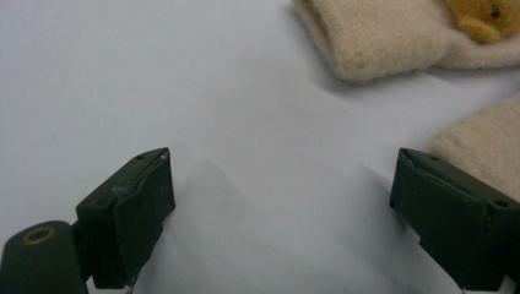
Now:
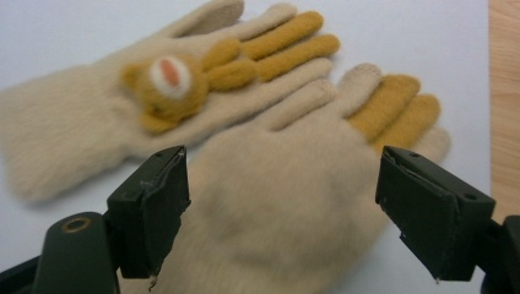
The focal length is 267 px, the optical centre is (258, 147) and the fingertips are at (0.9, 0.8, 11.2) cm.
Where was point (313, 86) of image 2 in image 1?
out of view
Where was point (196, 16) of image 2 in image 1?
out of view
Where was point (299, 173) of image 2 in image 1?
out of view
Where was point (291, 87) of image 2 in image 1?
out of view
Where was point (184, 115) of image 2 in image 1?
[513, 30]
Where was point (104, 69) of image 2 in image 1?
out of view
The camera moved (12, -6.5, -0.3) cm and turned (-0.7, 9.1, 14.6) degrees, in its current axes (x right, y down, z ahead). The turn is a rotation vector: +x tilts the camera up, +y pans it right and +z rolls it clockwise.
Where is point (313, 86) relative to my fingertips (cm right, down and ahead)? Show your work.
Match in image 1: out of view, so can't triangulate
Depth by eye ≈ 15.4 cm
Right of the camera = (x − centre x) × depth ÷ focal length = (313 − 258) × 15.4 ÷ 267 = 3.2 cm
Down from the camera = (y − centre y) × depth ÷ focal length = (86 − 147) × 15.4 ÷ 267 = -3.5 cm
From the fingertips = (right, down, depth) − fingertips = (3.2, -3.5, 15.4) − (0.9, 0.8, 11.2) = (2.3, -4.3, 4.2) cm
Between the fingers? no
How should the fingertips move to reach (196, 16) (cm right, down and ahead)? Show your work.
Match in image 1: out of view, so can't triangulate
Depth by eye ≈ 17.3 cm
Right of the camera = (x − centre x) × depth ÷ focal length = (196 − 258) × 17.3 ÷ 267 = -4.0 cm
Down from the camera = (y − centre y) × depth ÷ focal length = (16 − 147) × 17.3 ÷ 267 = -8.5 cm
From the fingertips = (right, down, depth) − fingertips = (-4.0, -8.5, 17.3) − (0.9, 0.8, 11.2) = (-4.9, -9.3, 6.1) cm
Between the fingers? no
